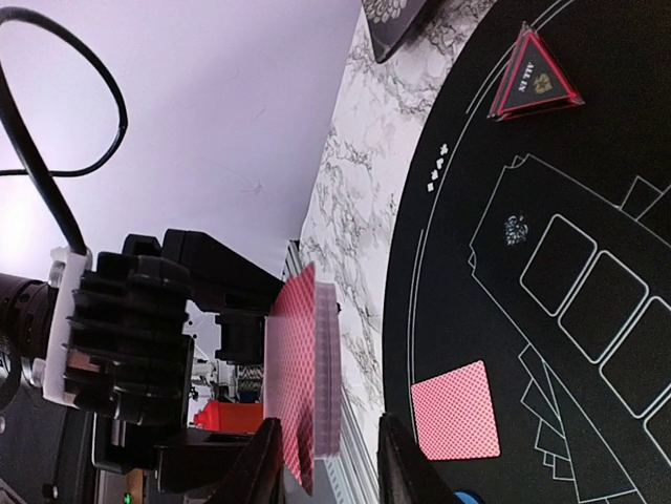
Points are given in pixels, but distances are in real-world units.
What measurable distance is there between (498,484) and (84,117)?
70.5 centimetres

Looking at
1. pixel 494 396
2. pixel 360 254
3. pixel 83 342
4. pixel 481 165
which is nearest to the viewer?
pixel 83 342

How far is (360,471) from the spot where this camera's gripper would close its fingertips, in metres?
0.320

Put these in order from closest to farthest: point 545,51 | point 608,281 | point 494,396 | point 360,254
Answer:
point 608,281 < point 545,51 < point 494,396 < point 360,254

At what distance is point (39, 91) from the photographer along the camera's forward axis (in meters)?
0.435

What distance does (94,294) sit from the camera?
0.060 meters

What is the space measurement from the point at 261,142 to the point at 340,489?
1.758 ft

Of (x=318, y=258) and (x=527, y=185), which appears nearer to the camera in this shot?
(x=527, y=185)

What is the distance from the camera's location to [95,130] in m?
0.506

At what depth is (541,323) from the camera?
0.553 ft

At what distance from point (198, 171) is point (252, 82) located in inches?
7.15

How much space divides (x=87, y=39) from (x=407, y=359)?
2.031ft

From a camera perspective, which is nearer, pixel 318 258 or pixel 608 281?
pixel 608 281

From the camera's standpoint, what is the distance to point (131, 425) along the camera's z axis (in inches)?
4.59

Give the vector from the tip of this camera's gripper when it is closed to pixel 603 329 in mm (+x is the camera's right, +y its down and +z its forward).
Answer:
(128, -14, 39)

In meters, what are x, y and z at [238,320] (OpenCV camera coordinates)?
(-0.119, 0.097, 0.473)

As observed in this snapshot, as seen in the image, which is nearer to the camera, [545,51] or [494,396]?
[545,51]

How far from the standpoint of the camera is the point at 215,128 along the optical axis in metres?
0.556

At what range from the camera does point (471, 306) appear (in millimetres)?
225

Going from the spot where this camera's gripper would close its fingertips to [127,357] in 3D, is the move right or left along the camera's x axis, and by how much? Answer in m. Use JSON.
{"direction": "left", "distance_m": 0.037}

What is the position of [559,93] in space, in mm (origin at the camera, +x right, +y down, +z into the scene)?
(125, -83, 155)

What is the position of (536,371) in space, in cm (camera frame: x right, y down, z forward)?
(11.4, 6.6, 16.7)

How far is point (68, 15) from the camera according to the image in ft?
1.244

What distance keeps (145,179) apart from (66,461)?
4.776 m

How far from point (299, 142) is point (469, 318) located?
459 mm

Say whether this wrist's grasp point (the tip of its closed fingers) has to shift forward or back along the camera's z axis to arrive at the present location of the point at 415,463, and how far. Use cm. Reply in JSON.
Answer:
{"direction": "back", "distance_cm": 2.6}

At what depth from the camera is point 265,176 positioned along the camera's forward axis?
0.628m
